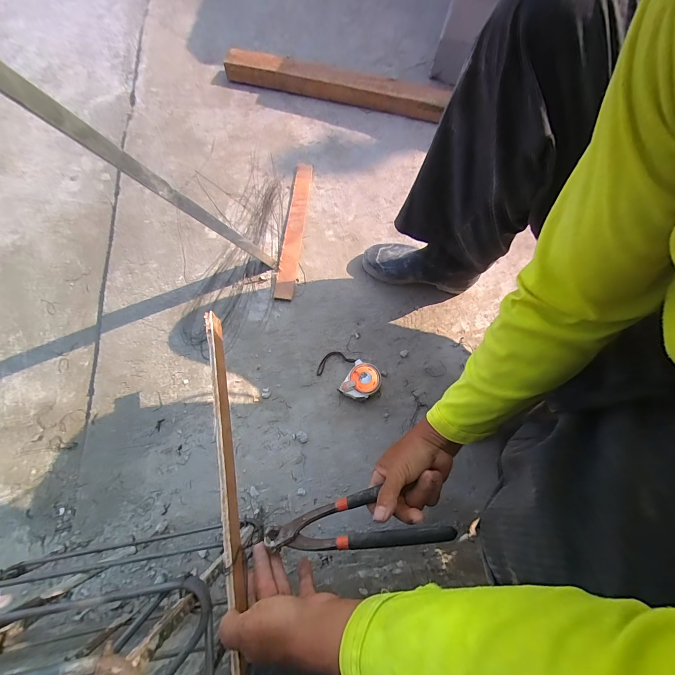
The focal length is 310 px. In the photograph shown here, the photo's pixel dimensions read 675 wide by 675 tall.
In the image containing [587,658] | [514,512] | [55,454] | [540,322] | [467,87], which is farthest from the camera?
[55,454]

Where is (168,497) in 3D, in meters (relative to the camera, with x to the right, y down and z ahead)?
(-0.295, 0.280, 0.540)

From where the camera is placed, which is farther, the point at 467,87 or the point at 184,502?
the point at 184,502

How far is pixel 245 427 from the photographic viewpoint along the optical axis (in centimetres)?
58.8

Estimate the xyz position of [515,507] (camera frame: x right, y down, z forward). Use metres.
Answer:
(0.145, 0.138, 0.252)

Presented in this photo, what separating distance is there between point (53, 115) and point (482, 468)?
2.449 ft

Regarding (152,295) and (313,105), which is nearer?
(152,295)

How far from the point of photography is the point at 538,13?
0.26m

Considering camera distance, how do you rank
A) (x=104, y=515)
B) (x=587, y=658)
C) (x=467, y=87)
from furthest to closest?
1. (x=104, y=515)
2. (x=467, y=87)
3. (x=587, y=658)

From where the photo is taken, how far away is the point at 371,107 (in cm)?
86.7

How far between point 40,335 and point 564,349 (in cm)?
93.4

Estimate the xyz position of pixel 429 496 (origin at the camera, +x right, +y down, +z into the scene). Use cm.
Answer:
(10.9, 18.8, 36.6)

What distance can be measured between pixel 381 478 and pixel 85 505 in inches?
20.27

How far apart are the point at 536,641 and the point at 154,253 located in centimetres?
83.4

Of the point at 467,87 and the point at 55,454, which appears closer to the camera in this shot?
the point at 467,87

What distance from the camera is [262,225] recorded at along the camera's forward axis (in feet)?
2.43

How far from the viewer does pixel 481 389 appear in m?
0.34

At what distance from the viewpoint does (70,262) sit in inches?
28.32

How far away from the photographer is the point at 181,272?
693mm

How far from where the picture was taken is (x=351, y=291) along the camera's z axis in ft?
2.27

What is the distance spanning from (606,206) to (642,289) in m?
0.09

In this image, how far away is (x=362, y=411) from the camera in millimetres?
609

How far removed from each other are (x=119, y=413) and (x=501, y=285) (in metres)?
0.84
